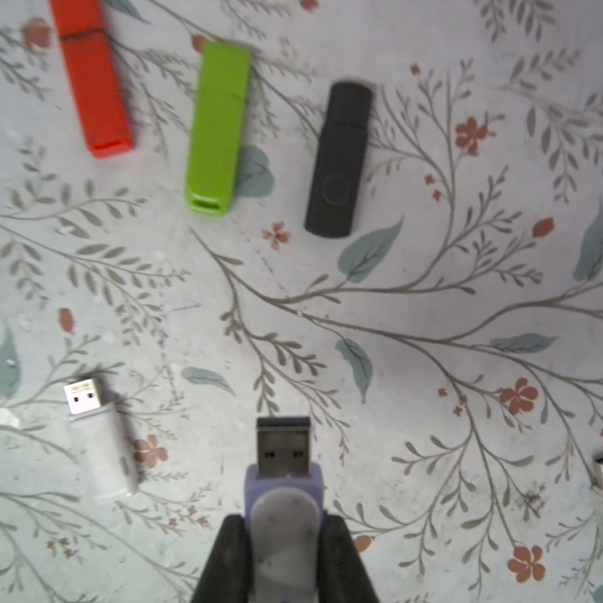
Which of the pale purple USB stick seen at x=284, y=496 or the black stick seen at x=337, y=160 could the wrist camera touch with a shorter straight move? The pale purple USB stick
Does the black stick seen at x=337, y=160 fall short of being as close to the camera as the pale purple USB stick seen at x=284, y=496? Yes
